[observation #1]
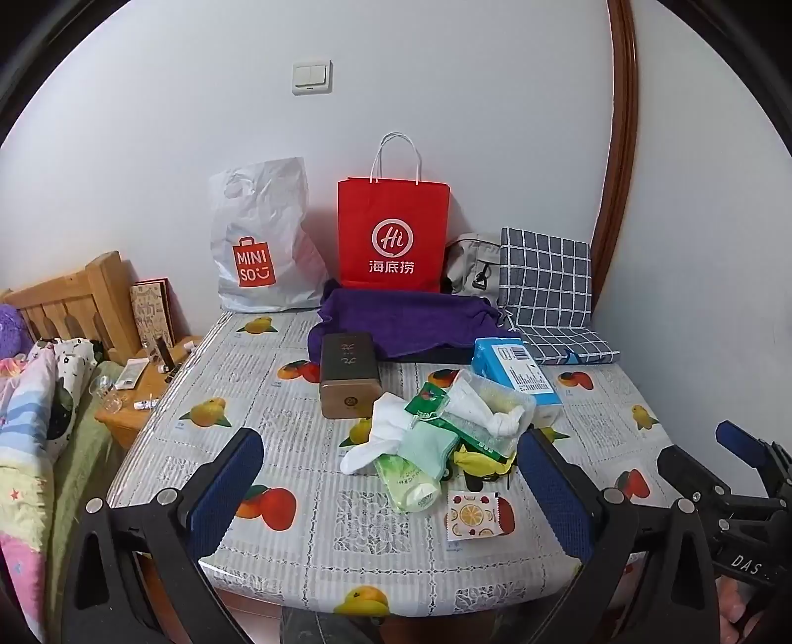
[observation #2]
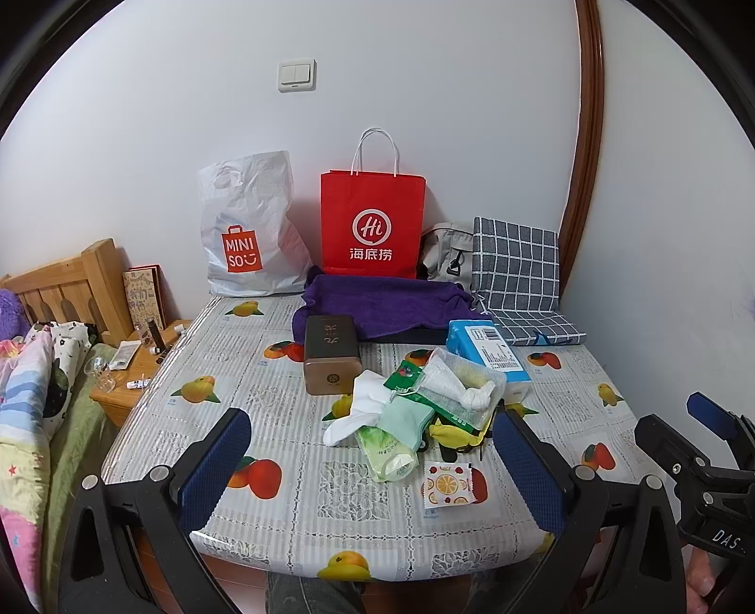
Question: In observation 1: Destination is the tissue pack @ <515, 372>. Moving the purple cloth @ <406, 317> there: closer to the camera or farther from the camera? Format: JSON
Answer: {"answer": "closer"}

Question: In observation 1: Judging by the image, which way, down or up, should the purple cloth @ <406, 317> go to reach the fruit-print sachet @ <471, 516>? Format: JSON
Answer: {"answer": "down"}

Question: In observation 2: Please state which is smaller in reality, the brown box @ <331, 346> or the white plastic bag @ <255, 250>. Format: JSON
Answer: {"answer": "brown box"}

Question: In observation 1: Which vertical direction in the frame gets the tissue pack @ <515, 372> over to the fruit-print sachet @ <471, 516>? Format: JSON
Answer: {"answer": "down"}

